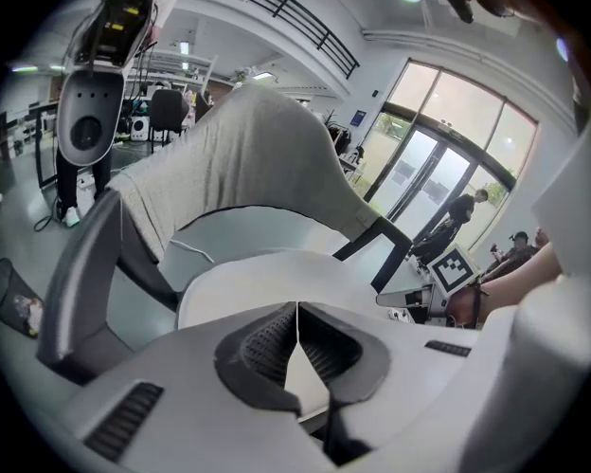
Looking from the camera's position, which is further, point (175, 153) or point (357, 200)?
point (357, 200)

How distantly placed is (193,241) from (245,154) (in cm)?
73.1

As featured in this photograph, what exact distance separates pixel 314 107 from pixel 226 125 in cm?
509.9

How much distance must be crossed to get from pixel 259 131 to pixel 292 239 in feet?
3.211

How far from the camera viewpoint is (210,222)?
3.013 feet

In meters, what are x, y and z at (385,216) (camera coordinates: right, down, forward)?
(2.139, -0.466, 3.050)

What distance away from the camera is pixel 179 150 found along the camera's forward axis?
0.409ft

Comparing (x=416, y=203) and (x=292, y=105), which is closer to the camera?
(x=292, y=105)

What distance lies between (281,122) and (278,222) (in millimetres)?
1044

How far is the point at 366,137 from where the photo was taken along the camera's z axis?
9.803ft

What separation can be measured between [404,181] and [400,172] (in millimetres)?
227

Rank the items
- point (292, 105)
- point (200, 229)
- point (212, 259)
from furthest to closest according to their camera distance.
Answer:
1. point (200, 229)
2. point (212, 259)
3. point (292, 105)

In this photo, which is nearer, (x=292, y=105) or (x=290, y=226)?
(x=292, y=105)

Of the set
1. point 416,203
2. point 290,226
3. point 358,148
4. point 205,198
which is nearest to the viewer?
point 205,198

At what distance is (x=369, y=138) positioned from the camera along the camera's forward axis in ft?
9.644

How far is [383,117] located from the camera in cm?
257.9

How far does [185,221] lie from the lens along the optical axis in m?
0.181

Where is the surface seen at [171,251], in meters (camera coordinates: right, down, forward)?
(-0.661, 0.084, 0.625)

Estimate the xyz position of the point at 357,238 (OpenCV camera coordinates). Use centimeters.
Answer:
(17.9, 0.6, 39.4)

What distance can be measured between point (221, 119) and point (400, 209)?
143.66 inches

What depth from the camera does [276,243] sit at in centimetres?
107.2

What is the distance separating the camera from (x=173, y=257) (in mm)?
613

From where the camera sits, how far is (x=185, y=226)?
18.6 centimetres
